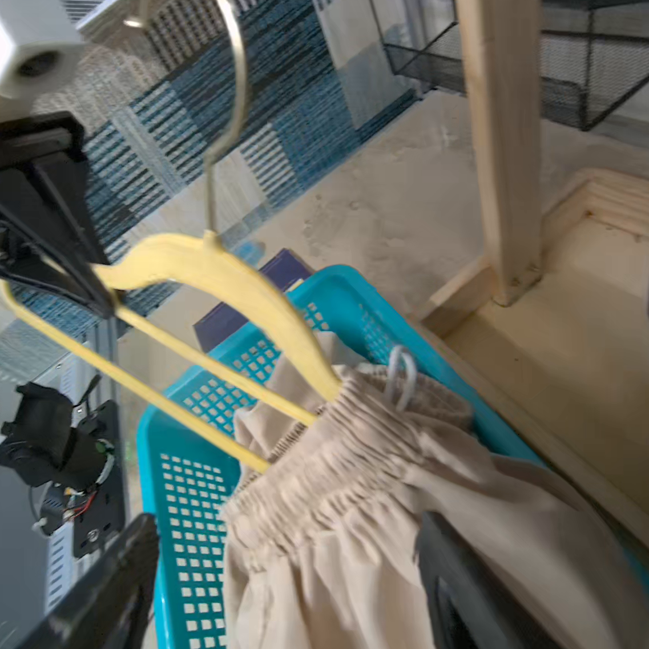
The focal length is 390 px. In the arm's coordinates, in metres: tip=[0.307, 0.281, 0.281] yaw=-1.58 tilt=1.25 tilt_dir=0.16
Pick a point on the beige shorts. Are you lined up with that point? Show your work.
Beige shorts: at (369, 516)
Going straight down, the gripper lands at: (454, 646)
Gap right in the image ≈ 0.001 m
Gap up in the image ≈ 0.026 m
Image right, in the arm's axes = (cos(yaw), sin(yaw)) = (cos(-1.58), sin(-1.58)) = (-0.009, -1.000)
Image up, in the arm's axes = (-sin(yaw), cos(yaw)) = (1.000, -0.009)
Move = gap right * image right + gap up * image up = 0.001 * (-0.009, -1.000) + 0.026 * (1.000, -0.009) = (0.026, -0.001) m
New position = tip + move = (0.307, 0.281) + (0.026, -0.001) = (0.333, 0.280) m
Length of the move = sqrt(0.026^2 + (-0.001)^2) = 0.026 m
Lined up (within 0.02 m)? 0.026 >= 0.02, so no
